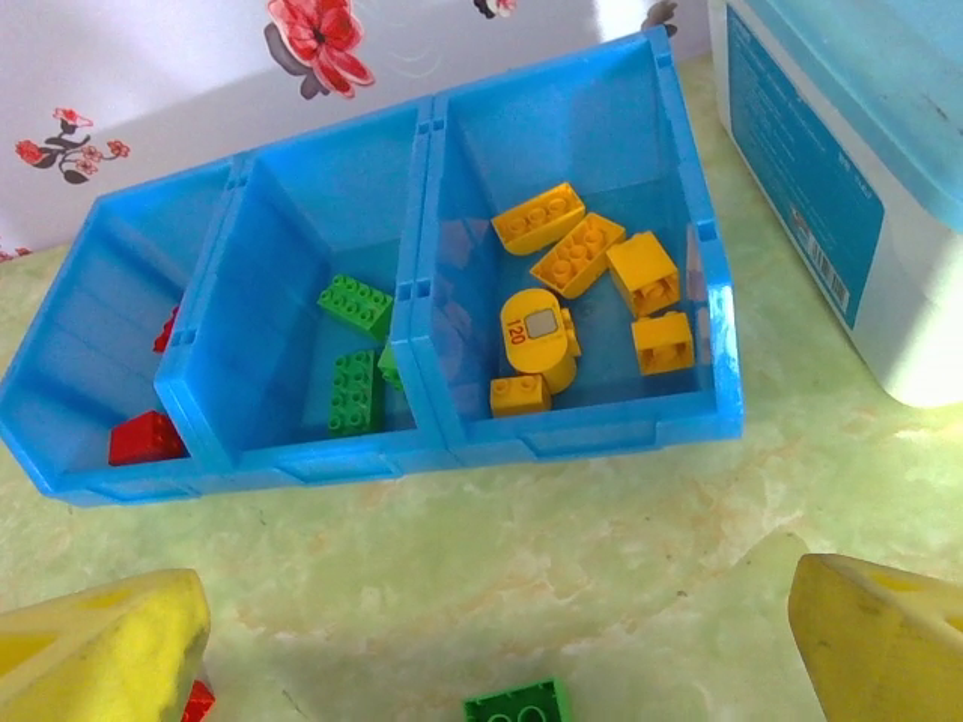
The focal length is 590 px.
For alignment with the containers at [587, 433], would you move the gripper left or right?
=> right
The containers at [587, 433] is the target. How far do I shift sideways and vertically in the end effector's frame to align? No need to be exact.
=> 0.05 m right; 0.09 m down
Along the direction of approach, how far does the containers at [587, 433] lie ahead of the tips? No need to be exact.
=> 0.19 m
